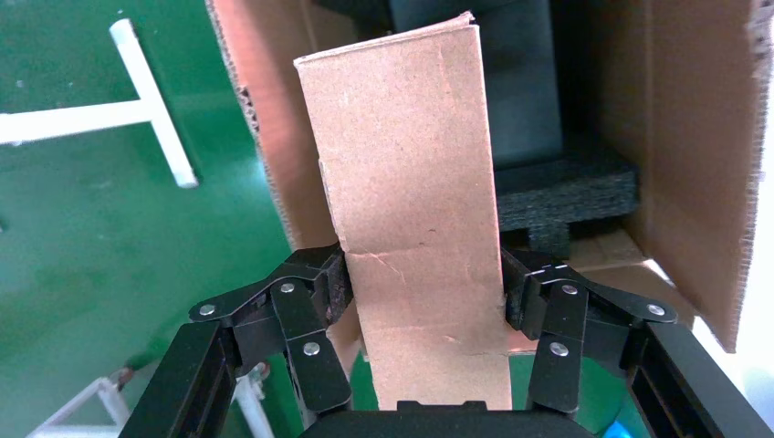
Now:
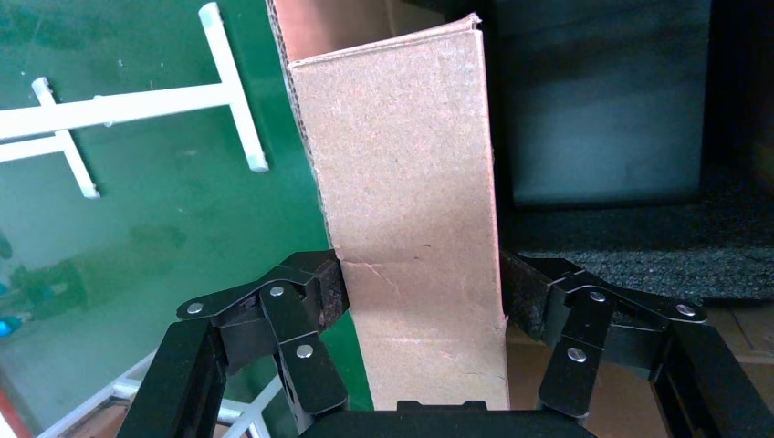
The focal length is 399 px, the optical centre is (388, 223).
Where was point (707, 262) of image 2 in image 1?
[566, 194]
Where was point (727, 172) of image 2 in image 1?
[583, 135]
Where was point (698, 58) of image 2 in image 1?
[546, 46]
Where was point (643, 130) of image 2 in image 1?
[516, 103]
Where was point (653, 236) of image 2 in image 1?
[529, 183]
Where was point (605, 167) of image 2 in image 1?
[493, 136]
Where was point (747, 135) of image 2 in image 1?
[590, 104]
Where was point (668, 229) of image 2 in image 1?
[540, 177]
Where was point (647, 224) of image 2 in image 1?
[526, 175]
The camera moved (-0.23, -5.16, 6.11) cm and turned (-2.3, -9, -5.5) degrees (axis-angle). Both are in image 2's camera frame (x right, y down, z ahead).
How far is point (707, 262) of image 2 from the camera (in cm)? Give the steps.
In image 1: (566, 194)
Lens distortion: small
With the camera's turn undone = (566, 194) rotated by (2.3, 9, 5.5) degrees = (651, 197)
Shift in y = 197 − 262 = -65 px
Pixels from centre = 197 − 223 = -26 px
Depth = (focal length × move down − pixels from centre × move ahead) ÷ shift = (399 × (-5.16) − (-26) × 6.11) ÷ (-65) = (-2058.84 − (-158.86)) ÷ (-65) = -1899.98 ÷ (-65) = 29.2 cm
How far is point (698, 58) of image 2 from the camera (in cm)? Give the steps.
In image 1: (546, 46)
Lens distortion: small
With the camera's turn undone = (546, 46) rotated by (2.3, 9, 5.5) degrees = (647, 31)
Shift in x = 647 − 698 = -51 px
Pixels from centre = 647 − 388 = 259 px
Depth = (focal length × move right − pixels from centre × move ahead) ÷ shift = (399 × (-0.23) − 259 × 6.11) ÷ (-51) = (-91.77 − 1582.49) ÷ (-51) = -1674.26 ÷ (-51) = 32.8 cm
